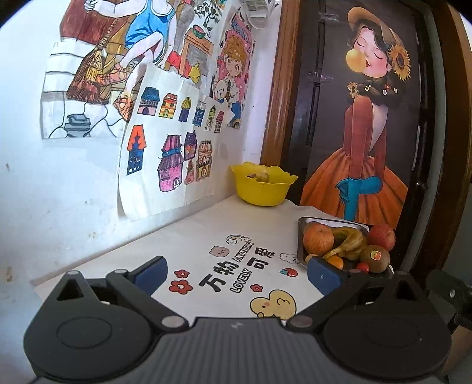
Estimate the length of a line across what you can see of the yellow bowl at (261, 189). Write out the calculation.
Real span ≈ 17.6 cm
Edges: (234, 181), (289, 189)
Apparent span = sqrt((289 - 234)^2 + (189 - 181)^2) = 56 px
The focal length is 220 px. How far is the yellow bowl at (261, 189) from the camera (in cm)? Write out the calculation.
Depth = focal length * real span / apparent span = 220 * 17.6 / 56 = 69.1 cm
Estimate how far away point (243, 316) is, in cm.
24.2
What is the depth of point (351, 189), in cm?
99.7
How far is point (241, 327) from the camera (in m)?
0.06
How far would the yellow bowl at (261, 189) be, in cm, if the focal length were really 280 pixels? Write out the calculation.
Depth = focal length * real span / apparent span = 280 * 17.6 / 56 = 88.0 cm
